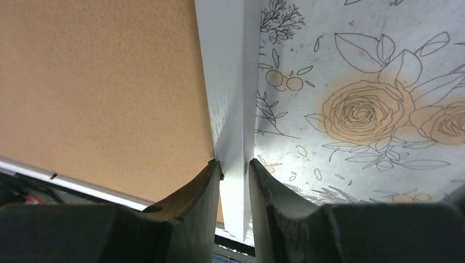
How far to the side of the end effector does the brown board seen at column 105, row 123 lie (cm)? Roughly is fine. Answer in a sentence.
Measured left/right from the fingertips, the brown board seen at column 105, row 123 sits 10cm left.
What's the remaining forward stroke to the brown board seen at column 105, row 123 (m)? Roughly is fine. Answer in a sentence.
Only counting the approach direction, the brown board seen at column 105, row 123 is forward of the fingertip plane by 0.04m.
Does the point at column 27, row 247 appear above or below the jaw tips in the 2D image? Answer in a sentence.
In the 2D image, the point at column 27, row 247 is below the jaw tips.
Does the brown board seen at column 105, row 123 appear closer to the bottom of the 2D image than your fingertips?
No.
